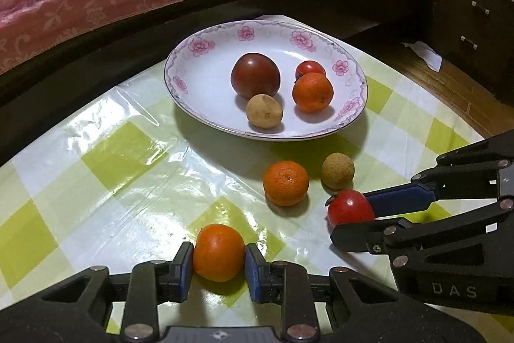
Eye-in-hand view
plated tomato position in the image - (310, 68)
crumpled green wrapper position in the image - Crumpled green wrapper not found
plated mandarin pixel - (313, 92)
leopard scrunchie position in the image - Can't see any leopard scrunchie
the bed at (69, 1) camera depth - 18.4 cm
